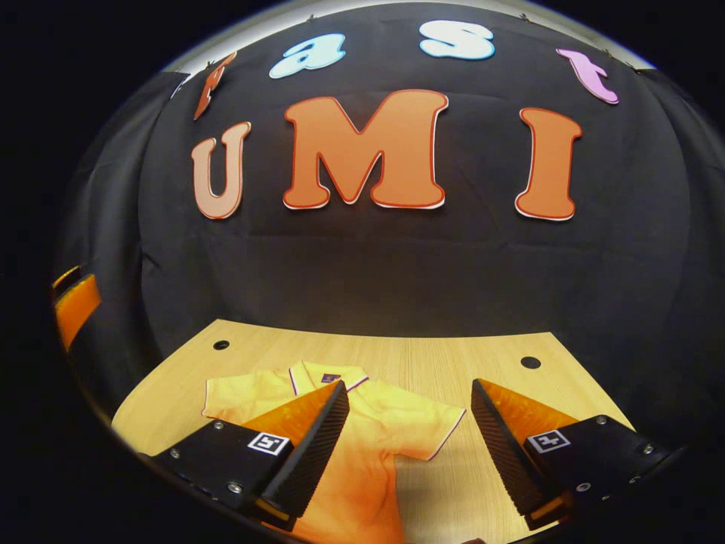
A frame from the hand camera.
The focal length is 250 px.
i need the depth for the spot at <365, 227>
Report lengths in centimeters.
Answer: 50.3
Where along the depth axis is the yellow short-sleeved shirt at <374, 431>, counting from the camera? Report lengths in centimeters.
Answer: 30.9
Find the real distance, not the image one, between the spot at <282, 155> and the wooden table at <450, 363>. Report lengths in centimeters.
Answer: 64.8
